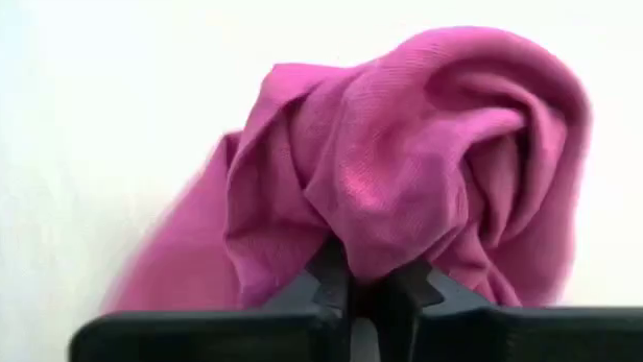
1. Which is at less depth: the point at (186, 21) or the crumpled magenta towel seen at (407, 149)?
crumpled magenta towel seen at (407, 149)
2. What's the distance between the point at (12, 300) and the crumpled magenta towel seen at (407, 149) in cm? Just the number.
16.2
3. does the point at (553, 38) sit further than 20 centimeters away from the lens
no
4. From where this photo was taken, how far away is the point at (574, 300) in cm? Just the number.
11.4
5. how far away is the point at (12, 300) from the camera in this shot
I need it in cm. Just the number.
13.6
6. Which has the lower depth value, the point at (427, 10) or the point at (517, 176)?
point at (517, 176)
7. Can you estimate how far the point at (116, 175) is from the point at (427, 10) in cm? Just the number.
13.2
